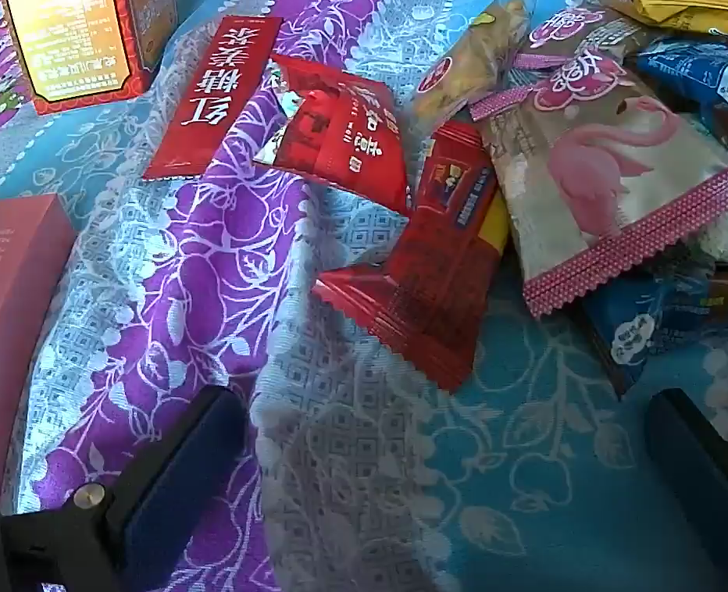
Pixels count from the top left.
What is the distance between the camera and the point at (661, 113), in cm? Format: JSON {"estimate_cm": 8.9}
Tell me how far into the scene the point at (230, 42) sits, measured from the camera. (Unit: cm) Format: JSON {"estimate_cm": 19.9}
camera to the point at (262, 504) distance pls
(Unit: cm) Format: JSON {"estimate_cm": 8.8}
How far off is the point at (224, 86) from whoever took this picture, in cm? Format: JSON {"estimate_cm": 17.7}
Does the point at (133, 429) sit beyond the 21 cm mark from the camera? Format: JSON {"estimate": false}
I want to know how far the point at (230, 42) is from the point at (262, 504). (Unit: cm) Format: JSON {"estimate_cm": 19.8}
